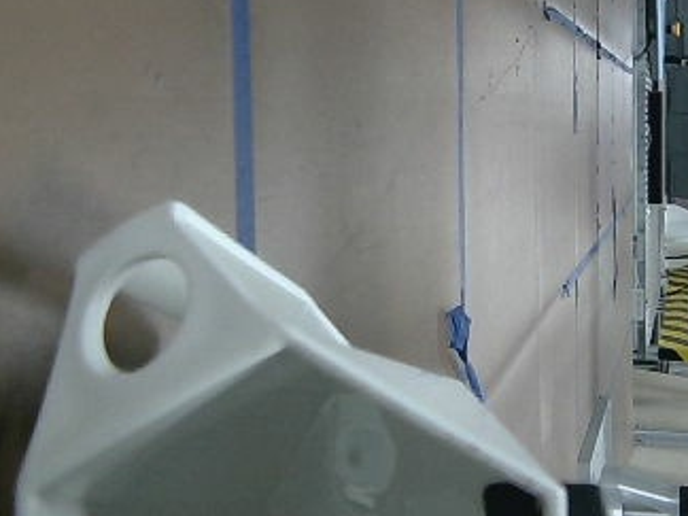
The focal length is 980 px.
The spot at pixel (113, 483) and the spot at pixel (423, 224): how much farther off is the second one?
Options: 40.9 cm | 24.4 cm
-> 24.4 cm
